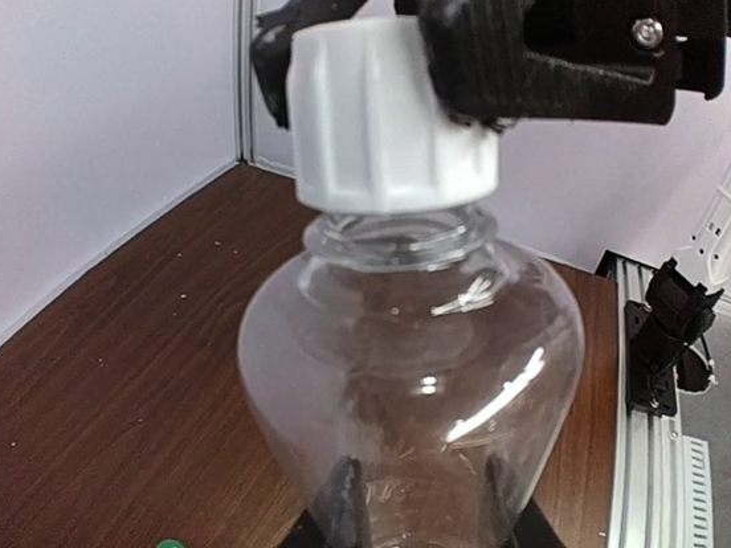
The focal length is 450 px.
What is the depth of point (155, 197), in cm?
64.2
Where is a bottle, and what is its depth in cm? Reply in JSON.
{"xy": [366, 369], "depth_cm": 6.0}
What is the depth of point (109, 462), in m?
0.318
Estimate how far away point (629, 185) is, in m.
0.642
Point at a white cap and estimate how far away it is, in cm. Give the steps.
Position in the image: (380, 150)
Endpoints: (382, 19), (402, 212)
Apparent size = sqrt((402 - 382)**2 + (212 - 19)**2) = 194 px
True size ~ 2.5 cm
Depth = focal length * true size / apparent size = 450 * 2.5 / 194 = 5.8 cm
